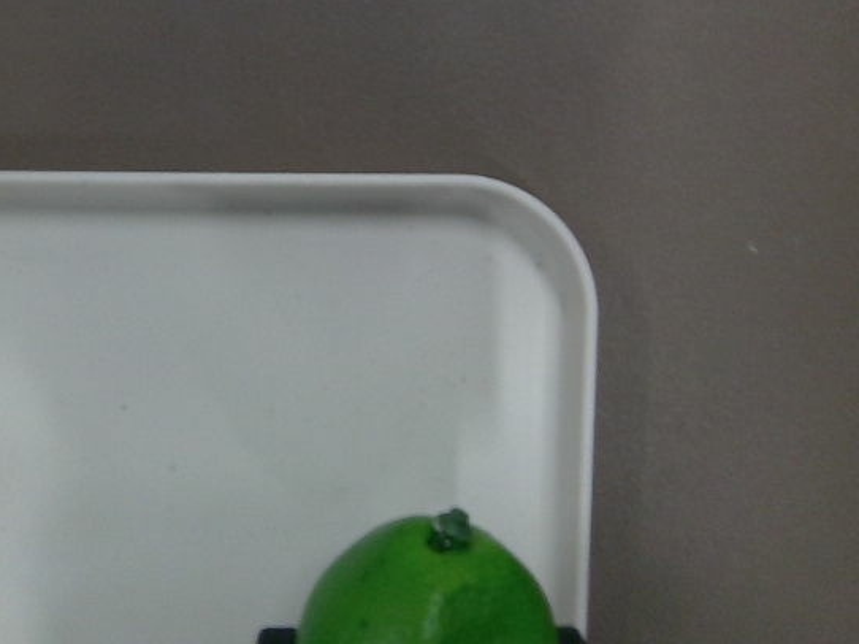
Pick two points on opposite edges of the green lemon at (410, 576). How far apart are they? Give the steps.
Physical size: about 4.1 cm
Edge pixels: (322, 576), (533, 576)
Apparent size = 533 - 322 = 211 px
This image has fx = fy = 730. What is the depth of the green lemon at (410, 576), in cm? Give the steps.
Distance from the camera = focal length * physical size / apparent size = 730 * 4.1 / 211 = 14.2 cm
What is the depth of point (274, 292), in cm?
19.5
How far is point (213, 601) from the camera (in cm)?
20.3
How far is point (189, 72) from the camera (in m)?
0.192
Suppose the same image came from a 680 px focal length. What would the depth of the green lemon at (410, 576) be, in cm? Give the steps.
Distance from the camera = focal length * physical size / apparent size = 680 * 4.1 / 211 = 13.2 cm
